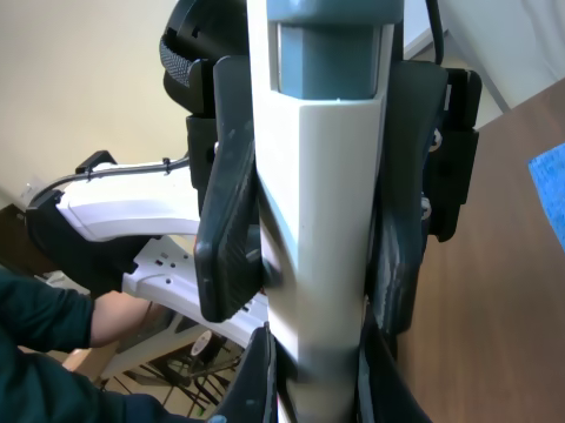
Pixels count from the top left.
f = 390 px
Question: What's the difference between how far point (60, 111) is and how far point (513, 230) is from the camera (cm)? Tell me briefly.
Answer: Looks like 134 centimetres.

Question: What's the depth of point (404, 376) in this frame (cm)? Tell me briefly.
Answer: Point (404, 376) sits about 49 centimetres away.

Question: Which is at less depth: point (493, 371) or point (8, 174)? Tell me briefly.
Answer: Point (493, 371) is the nearer one.

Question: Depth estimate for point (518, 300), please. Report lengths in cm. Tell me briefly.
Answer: Close to 44 centimetres.

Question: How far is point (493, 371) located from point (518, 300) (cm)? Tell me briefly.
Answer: I'd say 9 centimetres.

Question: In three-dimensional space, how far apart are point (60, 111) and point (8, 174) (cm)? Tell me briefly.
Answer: My estimate is 54 centimetres.

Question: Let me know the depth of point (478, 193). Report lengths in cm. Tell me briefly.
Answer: 63 centimetres or so.

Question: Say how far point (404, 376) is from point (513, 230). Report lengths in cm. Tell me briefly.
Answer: I get 25 centimetres.

